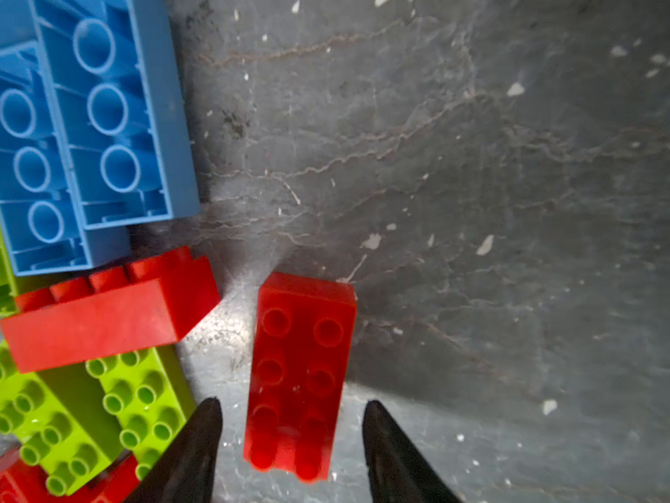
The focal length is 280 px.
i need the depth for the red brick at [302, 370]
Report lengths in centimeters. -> ~9.0 centimeters
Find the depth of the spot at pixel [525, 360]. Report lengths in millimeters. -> ~113 millimeters
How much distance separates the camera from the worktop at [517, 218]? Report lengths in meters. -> ~0.103 meters
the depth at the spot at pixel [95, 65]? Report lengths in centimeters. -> ~7.2 centimeters
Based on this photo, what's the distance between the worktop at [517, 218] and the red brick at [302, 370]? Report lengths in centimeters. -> ~8.5 centimeters
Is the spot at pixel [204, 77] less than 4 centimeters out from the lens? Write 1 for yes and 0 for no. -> 0
